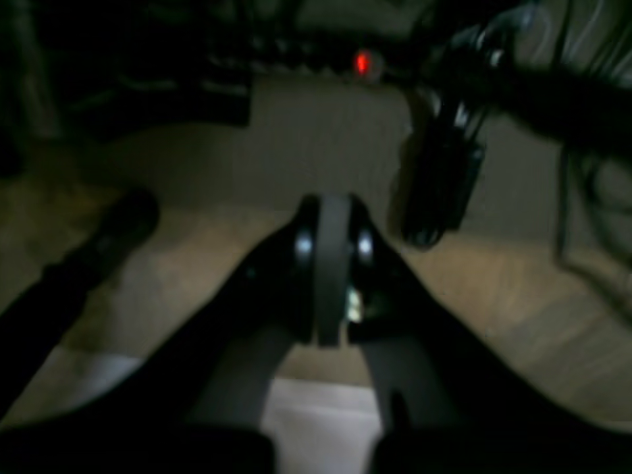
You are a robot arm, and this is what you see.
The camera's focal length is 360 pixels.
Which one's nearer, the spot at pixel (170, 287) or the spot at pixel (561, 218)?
The spot at pixel (561, 218)
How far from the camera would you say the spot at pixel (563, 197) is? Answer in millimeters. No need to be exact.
About 278 millimeters
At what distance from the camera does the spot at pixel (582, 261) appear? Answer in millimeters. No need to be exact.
About 302 millimeters
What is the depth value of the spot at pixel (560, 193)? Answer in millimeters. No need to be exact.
About 276 millimeters
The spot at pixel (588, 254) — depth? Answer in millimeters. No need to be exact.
About 298 millimeters
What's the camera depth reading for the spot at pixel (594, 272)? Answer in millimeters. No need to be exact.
About 306 millimeters
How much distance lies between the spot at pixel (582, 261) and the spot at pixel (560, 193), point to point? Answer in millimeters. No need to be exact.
About 72 millimeters
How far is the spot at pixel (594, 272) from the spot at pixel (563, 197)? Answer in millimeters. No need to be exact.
About 84 millimeters
